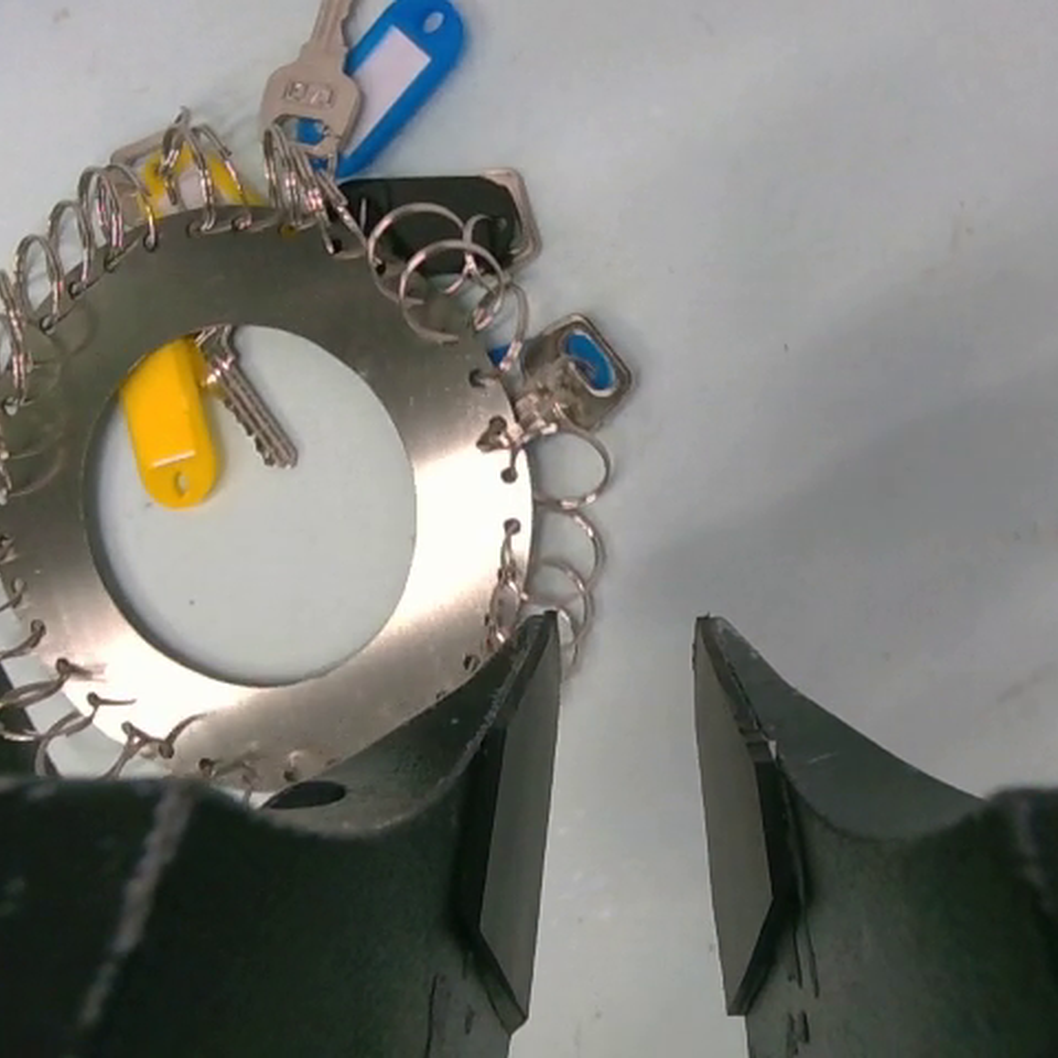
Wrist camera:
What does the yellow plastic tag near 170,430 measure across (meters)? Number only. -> 0.021
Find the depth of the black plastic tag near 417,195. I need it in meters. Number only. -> 0.194
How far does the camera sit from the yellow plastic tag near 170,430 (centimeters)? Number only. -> 20.5
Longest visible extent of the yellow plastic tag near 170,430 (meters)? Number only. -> 0.038
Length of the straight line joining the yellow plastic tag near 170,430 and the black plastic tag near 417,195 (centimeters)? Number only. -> 8.2
